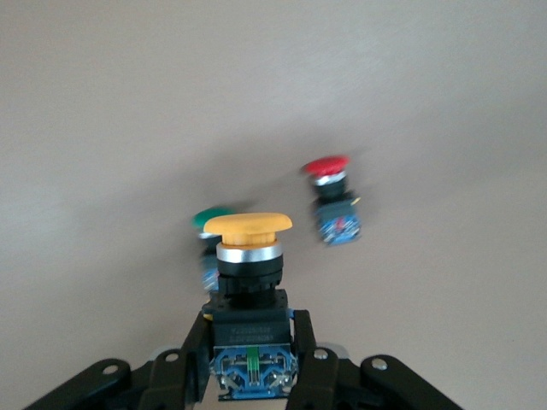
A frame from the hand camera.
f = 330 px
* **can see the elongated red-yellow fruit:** Nope.
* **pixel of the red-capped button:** <332, 198>
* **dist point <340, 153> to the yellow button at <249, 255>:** 20.7 centimeters.
